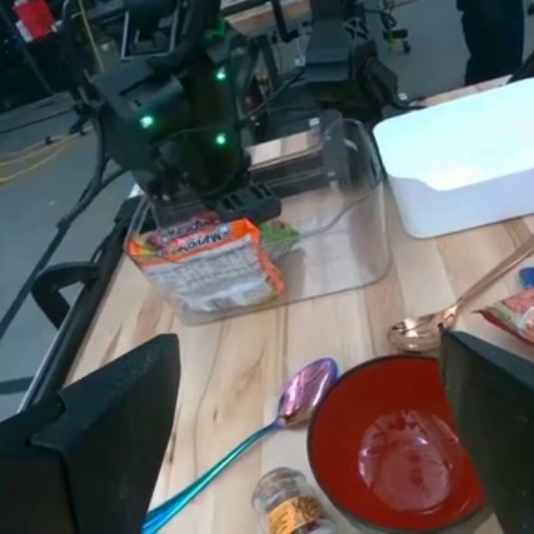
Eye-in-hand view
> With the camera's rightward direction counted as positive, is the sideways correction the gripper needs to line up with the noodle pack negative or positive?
Negative.
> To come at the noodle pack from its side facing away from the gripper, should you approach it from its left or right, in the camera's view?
Left.
